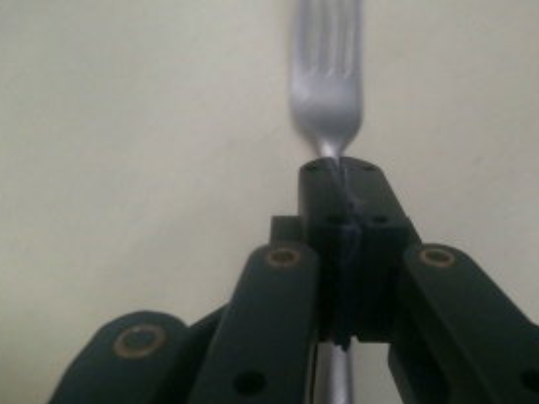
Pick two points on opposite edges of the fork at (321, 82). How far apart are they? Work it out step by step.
Actual size: about 2.2 cm
Edge pixels: (293, 82), (359, 82)
Size in pixels = 359 - 293 = 66 px
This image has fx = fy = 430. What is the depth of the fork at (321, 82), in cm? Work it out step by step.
Depth = focal length * actual size / size in pixels = 430 * 2.2 / 66 = 14.3 cm
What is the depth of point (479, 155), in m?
0.146
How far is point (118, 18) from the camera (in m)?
0.129
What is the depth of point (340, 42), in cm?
14.2
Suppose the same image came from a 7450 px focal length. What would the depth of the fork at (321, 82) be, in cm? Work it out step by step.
Depth = focal length * actual size / size in pixels = 7450 * 2.2 / 66 = 248.3 cm
